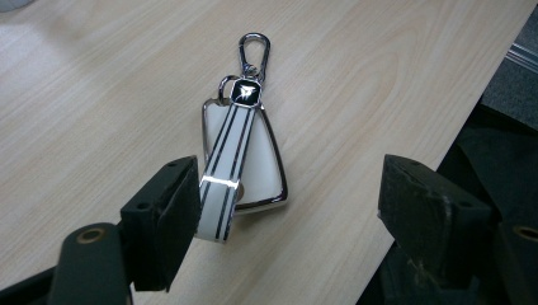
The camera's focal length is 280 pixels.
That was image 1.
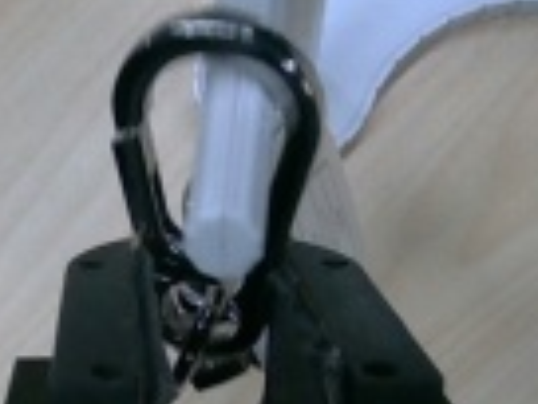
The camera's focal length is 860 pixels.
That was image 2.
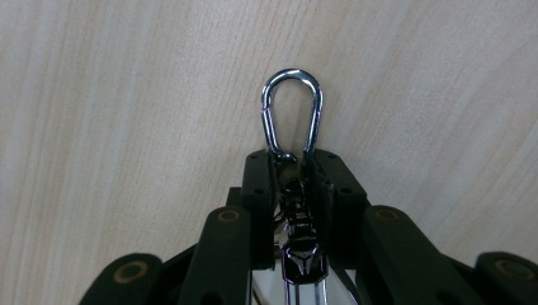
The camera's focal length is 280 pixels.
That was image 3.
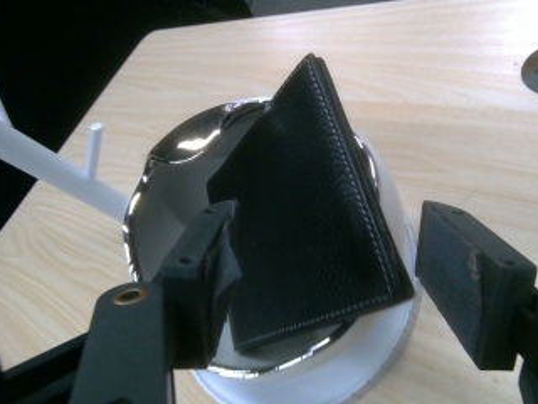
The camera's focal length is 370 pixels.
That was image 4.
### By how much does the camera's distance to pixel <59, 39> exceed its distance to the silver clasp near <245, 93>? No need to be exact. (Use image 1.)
38mm

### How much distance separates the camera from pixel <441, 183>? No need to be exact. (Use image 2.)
293mm

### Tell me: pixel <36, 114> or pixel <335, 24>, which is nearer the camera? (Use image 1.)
pixel <36, 114>

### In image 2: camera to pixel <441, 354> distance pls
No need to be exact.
290mm

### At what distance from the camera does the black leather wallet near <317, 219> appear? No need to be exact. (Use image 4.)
139mm

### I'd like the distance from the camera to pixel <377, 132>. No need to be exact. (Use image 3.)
102mm

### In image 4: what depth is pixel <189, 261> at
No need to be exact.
76mm

